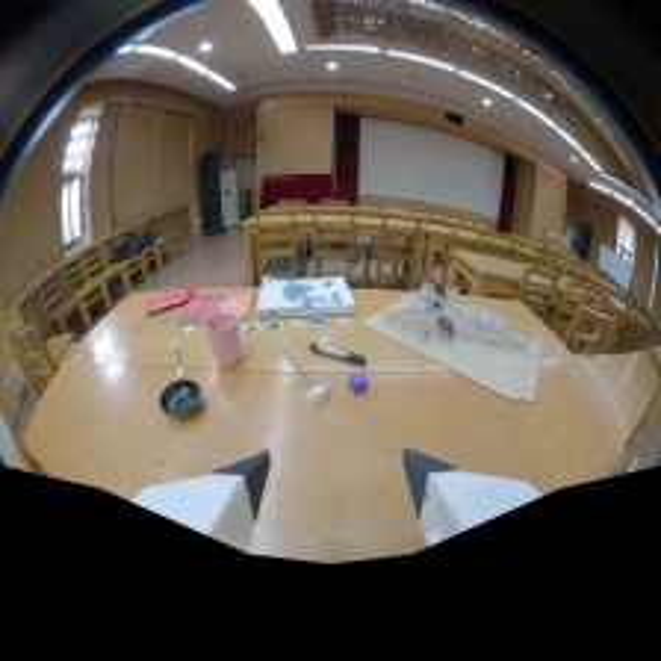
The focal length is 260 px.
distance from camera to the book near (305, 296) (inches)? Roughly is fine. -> 30 inches
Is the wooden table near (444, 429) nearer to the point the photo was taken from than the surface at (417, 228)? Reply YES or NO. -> YES
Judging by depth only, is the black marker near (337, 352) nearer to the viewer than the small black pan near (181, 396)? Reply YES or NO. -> NO
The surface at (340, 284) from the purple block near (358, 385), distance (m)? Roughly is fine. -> 0.45 meters
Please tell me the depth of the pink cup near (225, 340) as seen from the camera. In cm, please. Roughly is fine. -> 51 centimeters
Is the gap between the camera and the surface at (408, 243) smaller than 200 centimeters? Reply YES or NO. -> NO
